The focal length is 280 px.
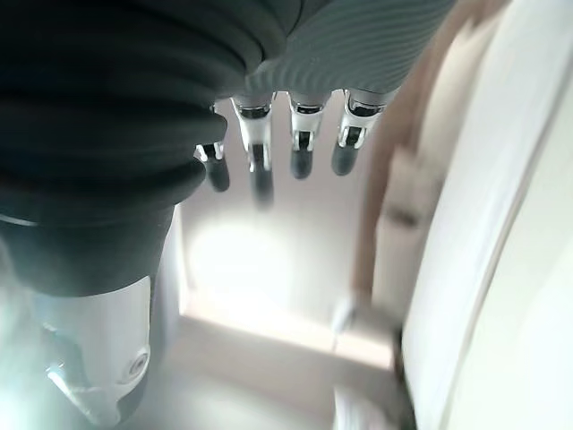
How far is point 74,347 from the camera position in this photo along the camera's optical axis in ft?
0.20

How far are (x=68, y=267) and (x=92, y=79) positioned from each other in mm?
31

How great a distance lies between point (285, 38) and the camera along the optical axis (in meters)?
0.07

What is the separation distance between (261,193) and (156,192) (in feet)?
0.37

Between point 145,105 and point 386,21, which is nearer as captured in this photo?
point 145,105

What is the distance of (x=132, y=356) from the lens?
0.223 feet

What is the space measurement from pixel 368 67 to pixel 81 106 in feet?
0.28

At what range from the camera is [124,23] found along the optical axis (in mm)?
39

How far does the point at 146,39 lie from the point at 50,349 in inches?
2.66

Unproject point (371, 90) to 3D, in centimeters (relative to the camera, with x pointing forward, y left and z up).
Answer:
(10.9, -3.7, 5.2)

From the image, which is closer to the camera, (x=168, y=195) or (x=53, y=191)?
(x=53, y=191)

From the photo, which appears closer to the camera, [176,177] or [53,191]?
[53,191]

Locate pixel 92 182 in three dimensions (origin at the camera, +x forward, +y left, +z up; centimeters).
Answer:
(4.8, 3.0, 0.8)

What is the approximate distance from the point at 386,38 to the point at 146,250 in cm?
8.4

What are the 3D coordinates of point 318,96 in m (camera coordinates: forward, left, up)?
(0.130, -0.021, 0.060)

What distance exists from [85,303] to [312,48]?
0.285 feet

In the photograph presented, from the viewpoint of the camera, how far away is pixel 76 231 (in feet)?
0.16

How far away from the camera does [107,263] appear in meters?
0.05

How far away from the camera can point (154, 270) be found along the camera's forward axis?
66 millimetres

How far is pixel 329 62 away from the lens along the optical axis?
0.293 ft

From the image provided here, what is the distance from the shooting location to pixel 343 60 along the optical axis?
8.9cm
